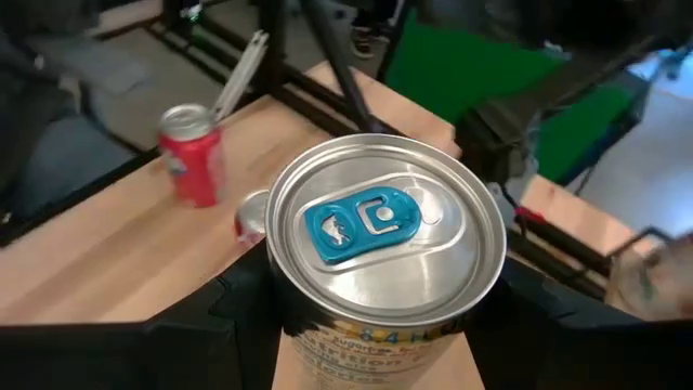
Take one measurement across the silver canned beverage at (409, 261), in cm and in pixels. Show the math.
Physical size ≈ 5.0 cm
Edges: (270, 261), (504, 261)
Size in pixels = 504 - 270 = 234 px
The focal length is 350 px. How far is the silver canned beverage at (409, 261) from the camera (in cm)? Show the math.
Distance = focal length * physical size / size in pixels = 350 * 5.0 / 234 = 7.5 cm
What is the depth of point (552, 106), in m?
0.41
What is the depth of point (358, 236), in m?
0.08
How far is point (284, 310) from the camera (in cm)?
8.4
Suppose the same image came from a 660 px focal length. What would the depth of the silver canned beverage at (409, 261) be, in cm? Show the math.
Distance = focal length * physical size / size in pixels = 660 * 5.0 / 234 = 14.1 cm
